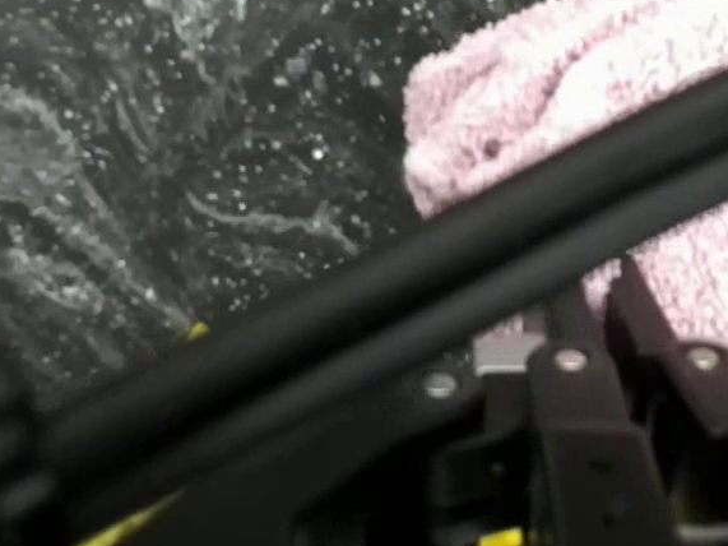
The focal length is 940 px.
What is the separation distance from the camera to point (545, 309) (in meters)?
0.146

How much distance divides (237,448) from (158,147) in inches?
4.22

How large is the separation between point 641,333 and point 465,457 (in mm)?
36

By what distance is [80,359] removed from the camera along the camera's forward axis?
8.36 inches

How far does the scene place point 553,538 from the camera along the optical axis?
0.087 metres

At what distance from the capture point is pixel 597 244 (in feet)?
0.326

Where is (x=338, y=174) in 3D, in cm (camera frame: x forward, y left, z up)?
(19.4, 0.5, 2.1)

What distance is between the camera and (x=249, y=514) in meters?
0.098

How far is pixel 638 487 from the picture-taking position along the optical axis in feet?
0.308

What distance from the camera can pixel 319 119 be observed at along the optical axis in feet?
0.628

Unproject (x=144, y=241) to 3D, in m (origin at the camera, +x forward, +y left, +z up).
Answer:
(0.203, 0.047, 0.007)

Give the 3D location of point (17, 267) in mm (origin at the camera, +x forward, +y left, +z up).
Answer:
(208, 75, 2)

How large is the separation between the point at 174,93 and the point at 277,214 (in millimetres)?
33

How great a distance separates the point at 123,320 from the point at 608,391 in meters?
0.123

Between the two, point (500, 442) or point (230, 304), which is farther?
point (230, 304)

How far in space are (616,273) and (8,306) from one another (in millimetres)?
133

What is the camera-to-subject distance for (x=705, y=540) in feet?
0.314

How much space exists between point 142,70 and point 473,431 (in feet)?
0.372

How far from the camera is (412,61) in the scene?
0.186 metres
